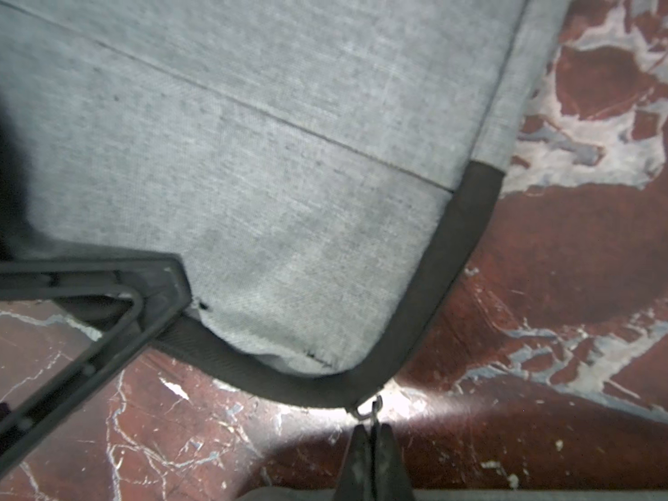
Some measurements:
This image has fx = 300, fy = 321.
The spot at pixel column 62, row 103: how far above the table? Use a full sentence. Relative to the table, the height of the spot at pixel column 62, row 103 is 33 millimeters.
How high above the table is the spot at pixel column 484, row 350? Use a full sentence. The spot at pixel column 484, row 350 is 0 millimeters above the table.
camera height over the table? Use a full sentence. The lens's height over the table is 112 millimeters.
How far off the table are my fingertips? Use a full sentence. The tool tip's height over the table is 25 millimeters.
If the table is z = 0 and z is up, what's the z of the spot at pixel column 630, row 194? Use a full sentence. Measured up from the table, the spot at pixel column 630, row 194 is at 0 millimeters.
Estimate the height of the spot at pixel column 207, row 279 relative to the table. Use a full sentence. Measured up from the table, the spot at pixel column 207, row 279 is at 22 millimeters.
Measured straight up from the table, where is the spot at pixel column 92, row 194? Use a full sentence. The spot at pixel column 92, row 194 is 30 millimeters above the table.
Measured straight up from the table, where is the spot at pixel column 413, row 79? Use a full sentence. Relative to the table, the height of the spot at pixel column 413, row 79 is 18 millimeters.
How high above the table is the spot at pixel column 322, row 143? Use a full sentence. The spot at pixel column 322, row 143 is 24 millimeters above the table.
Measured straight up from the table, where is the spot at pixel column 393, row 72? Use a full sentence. Measured up from the table, the spot at pixel column 393, row 72 is at 20 millimeters.
